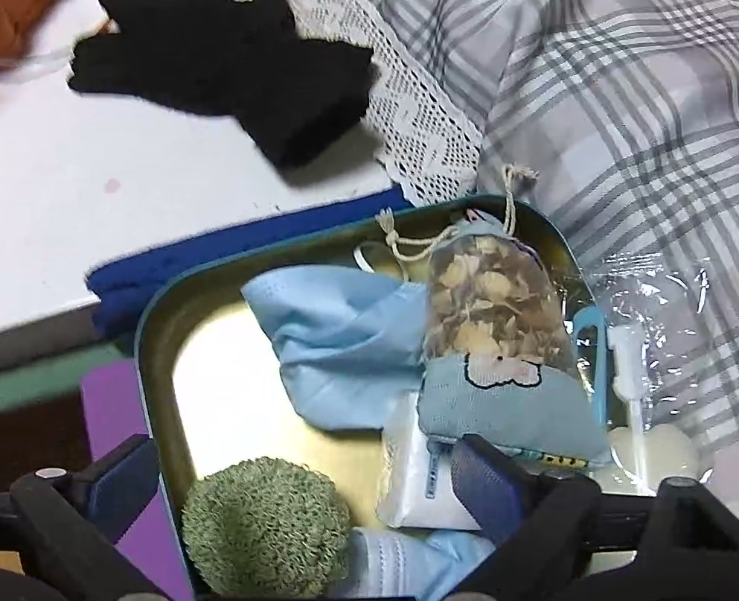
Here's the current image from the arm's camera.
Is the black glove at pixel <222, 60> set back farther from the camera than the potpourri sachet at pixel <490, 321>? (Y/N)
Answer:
Y.
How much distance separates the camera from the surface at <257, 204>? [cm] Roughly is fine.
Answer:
30
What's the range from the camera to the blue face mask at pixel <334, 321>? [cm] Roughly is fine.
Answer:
21
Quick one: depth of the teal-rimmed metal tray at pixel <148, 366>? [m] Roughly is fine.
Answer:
0.22
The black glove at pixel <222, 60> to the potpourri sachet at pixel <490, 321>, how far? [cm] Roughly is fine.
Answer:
23
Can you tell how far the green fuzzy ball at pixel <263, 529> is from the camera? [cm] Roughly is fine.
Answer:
17
